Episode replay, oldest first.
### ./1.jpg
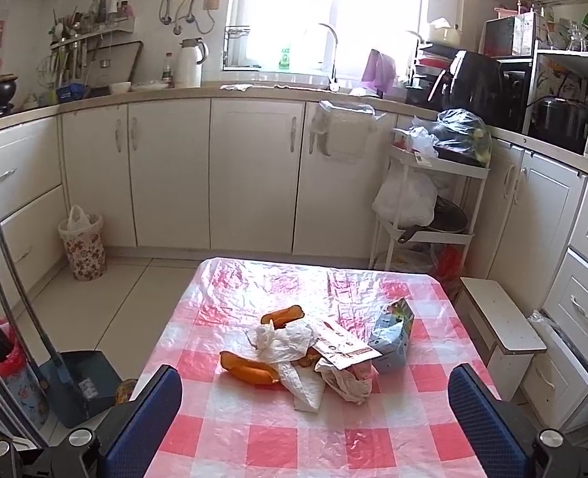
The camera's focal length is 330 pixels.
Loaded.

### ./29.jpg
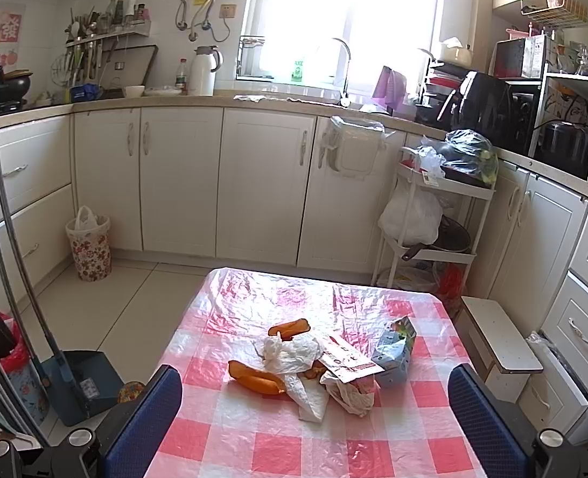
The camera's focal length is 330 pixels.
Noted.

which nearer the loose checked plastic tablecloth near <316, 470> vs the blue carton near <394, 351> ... The loose checked plastic tablecloth.
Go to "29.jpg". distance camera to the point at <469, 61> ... 138 centimetres.
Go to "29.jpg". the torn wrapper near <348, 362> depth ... 43 centimetres.
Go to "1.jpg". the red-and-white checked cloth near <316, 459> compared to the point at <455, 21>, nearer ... The red-and-white checked cloth near <316, 459>.
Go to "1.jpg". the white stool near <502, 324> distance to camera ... 81 centimetres.
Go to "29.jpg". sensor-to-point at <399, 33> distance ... 161 centimetres.
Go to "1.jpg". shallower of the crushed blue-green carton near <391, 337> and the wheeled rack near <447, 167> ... The crushed blue-green carton.
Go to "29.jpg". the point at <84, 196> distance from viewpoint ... 138 centimetres.
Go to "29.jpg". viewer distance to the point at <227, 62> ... 165 centimetres.
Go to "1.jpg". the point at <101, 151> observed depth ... 128 centimetres.
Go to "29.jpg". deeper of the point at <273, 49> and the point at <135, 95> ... The point at <273, 49>.
